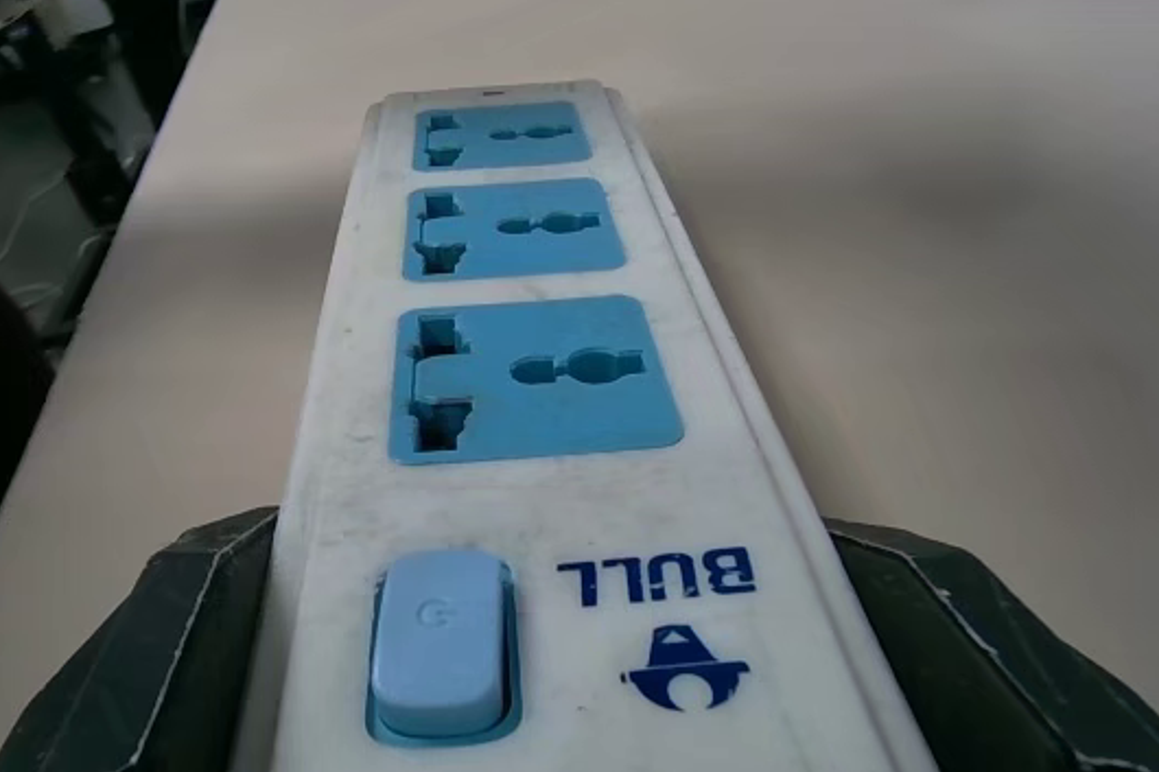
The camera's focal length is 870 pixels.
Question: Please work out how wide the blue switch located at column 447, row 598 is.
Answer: 0.011m

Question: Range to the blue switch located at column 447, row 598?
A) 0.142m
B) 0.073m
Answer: B

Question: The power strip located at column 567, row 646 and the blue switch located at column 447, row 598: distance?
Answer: 0.011m

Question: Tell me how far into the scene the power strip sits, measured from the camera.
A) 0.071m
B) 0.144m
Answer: A

